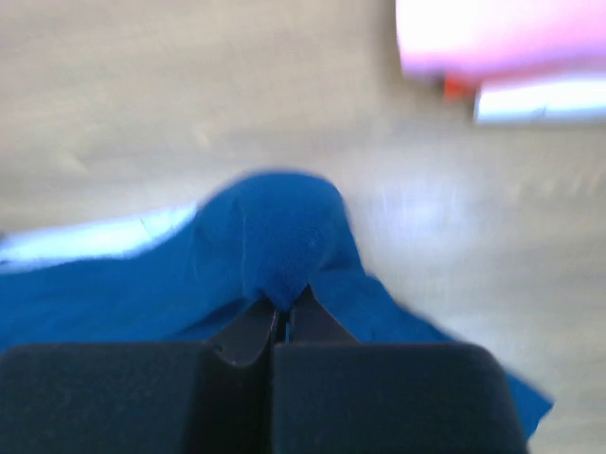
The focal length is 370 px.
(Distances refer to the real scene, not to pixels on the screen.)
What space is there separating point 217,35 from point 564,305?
317 millimetres

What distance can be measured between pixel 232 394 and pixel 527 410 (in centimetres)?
27.0

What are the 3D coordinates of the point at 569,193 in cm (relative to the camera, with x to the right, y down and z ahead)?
(18.2, -2.5, 25.3)

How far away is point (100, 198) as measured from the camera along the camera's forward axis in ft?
0.936

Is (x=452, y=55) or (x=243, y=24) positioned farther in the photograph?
(x=243, y=24)

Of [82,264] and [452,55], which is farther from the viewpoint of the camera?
[82,264]

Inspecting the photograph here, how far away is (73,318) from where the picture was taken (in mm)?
261

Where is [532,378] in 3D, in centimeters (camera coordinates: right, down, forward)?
(15.6, 10.3, 25.2)

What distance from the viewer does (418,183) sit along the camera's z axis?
0.863 feet

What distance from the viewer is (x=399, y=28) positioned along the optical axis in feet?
0.724

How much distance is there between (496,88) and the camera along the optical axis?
0.772 feet

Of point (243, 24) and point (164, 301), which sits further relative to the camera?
point (243, 24)

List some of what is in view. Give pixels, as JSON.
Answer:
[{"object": "shirt", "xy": [275, 236]}]

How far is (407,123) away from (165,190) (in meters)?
0.186

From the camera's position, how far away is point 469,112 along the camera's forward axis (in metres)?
0.261

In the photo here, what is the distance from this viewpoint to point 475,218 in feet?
0.849

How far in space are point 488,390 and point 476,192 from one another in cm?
25.4

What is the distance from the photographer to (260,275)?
12.1 cm
